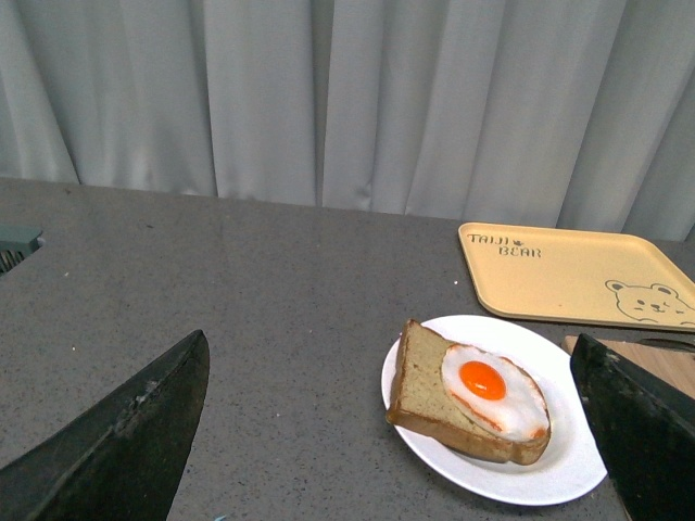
[INFO] d_depth(pixel (256, 168), pixel (463, 98)): 11 cm
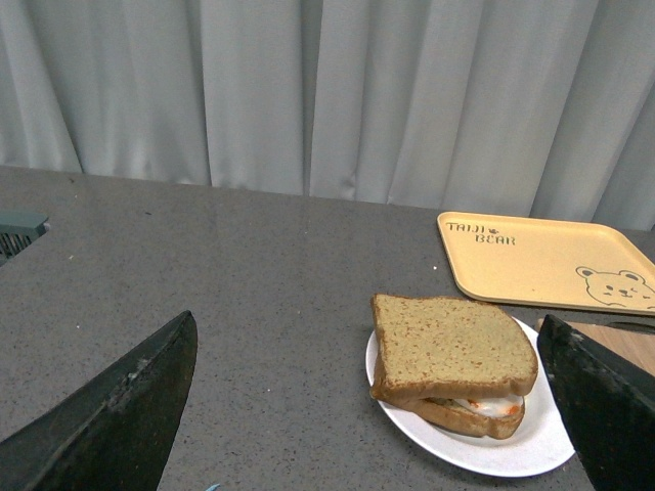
[INFO] d_depth(pixel (272, 39), pixel (154, 448)): 53 cm
